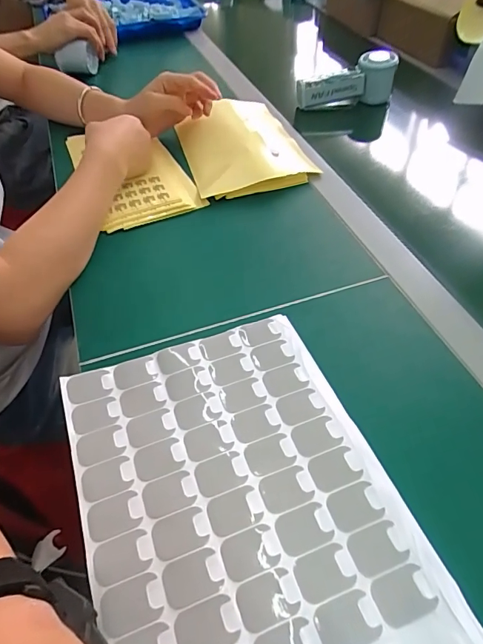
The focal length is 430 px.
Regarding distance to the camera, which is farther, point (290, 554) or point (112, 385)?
point (112, 385)

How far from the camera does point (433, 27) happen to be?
0.846 metres

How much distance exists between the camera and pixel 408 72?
2.432ft

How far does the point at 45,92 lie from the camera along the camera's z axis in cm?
64.6

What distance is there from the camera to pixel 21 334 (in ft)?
1.304

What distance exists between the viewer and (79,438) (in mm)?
324

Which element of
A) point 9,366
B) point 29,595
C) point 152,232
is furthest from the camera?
point 9,366

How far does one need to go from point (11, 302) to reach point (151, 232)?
0.598 ft

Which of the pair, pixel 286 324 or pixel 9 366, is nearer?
pixel 286 324

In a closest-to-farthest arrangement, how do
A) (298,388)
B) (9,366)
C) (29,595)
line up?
(29,595)
(298,388)
(9,366)

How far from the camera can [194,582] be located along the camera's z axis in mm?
260

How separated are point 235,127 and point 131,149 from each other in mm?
135

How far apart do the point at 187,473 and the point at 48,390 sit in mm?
367

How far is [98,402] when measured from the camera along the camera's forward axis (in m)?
0.343

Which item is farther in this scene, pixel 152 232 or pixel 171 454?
pixel 152 232

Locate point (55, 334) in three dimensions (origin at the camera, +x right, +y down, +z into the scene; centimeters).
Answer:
(-28.2, 1.9, 65.8)

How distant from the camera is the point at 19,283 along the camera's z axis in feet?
1.246

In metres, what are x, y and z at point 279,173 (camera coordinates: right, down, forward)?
(0.046, -0.178, 0.518)

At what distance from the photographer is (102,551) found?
273mm

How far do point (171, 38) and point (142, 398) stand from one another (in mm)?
880

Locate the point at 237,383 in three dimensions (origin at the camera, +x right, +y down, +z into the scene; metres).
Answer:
(-0.003, 0.050, 0.351)

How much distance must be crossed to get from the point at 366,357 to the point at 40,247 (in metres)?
0.323

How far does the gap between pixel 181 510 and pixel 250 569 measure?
0.188 feet
